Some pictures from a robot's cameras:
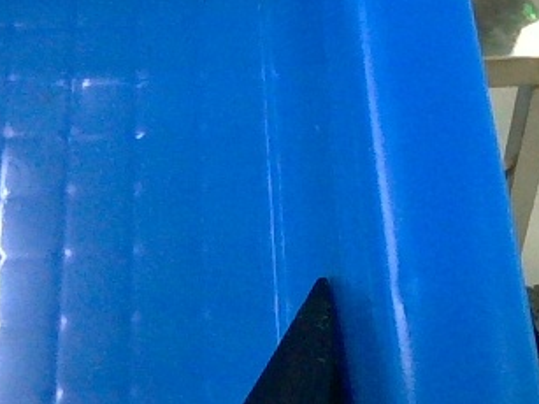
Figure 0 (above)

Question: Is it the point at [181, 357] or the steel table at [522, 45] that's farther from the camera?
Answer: the steel table at [522, 45]

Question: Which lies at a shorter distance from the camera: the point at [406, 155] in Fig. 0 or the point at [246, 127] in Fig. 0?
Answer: the point at [406, 155] in Fig. 0

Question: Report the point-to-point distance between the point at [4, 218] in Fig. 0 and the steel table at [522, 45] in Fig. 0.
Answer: approximately 762mm

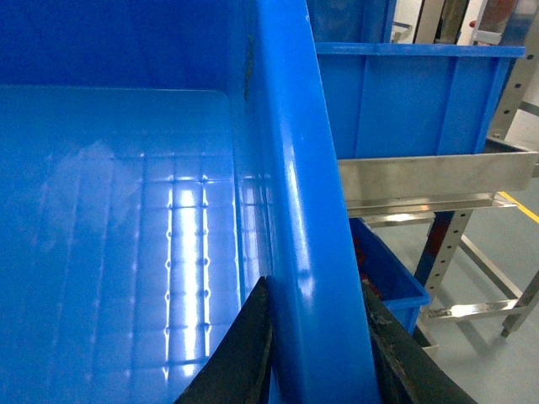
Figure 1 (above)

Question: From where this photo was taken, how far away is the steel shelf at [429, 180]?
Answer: approximately 512mm

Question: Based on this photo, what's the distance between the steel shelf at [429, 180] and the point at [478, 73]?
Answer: approximately 166mm

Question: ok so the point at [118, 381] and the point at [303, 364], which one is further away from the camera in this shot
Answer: the point at [118, 381]

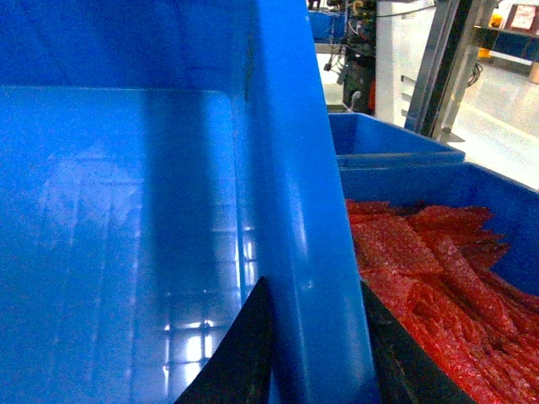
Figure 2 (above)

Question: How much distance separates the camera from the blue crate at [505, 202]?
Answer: approximately 493mm

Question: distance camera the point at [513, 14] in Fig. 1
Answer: approximately 634mm

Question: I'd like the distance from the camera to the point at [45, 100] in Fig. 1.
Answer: approximately 255mm

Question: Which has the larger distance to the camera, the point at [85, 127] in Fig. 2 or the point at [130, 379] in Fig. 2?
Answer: the point at [85, 127] in Fig. 2

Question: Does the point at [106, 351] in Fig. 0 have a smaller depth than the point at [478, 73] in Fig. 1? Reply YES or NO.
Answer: YES

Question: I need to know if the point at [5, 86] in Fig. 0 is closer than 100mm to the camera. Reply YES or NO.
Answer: NO

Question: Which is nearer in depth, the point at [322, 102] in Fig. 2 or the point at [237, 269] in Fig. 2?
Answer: the point at [322, 102] in Fig. 2

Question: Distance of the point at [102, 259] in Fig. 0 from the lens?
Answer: approximately 229mm

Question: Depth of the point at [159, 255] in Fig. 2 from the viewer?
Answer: approximately 222mm

